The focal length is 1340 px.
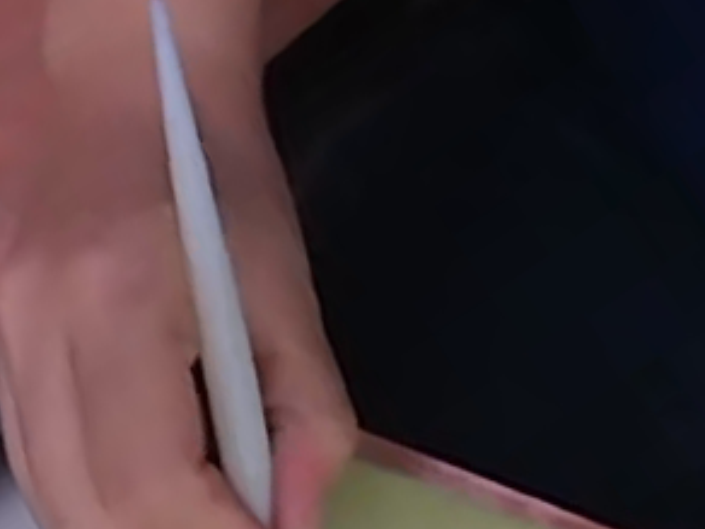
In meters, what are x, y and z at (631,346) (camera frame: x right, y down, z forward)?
(0.085, 0.026, 0.422)

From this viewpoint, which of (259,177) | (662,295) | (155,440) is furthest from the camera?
(662,295)

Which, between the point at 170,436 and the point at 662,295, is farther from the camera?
the point at 662,295

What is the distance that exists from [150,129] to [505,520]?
4.64 inches

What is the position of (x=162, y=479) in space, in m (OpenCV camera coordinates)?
(-0.035, 0.040, 0.243)

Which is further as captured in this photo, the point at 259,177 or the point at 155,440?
the point at 259,177

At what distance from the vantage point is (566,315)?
0.426 metres

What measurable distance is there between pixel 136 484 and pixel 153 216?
0.053 metres

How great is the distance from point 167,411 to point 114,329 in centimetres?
1.8

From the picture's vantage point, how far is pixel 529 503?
30.7 cm

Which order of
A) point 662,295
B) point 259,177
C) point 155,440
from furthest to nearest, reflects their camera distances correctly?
1. point 662,295
2. point 259,177
3. point 155,440

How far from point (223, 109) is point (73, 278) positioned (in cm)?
6.3

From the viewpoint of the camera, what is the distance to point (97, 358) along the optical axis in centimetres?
24.7

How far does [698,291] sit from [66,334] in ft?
0.752

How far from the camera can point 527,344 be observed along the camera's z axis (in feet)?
1.397

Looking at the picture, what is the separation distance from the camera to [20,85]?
53.6 centimetres

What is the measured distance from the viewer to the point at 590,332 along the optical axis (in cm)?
42.4

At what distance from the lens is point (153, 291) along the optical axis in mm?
249

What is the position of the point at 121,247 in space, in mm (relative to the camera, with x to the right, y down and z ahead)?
(-44, -3, 252)

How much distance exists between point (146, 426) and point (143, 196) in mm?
49

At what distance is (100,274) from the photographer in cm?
24.9

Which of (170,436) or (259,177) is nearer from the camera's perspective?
(170,436)

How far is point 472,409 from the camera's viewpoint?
0.424 m
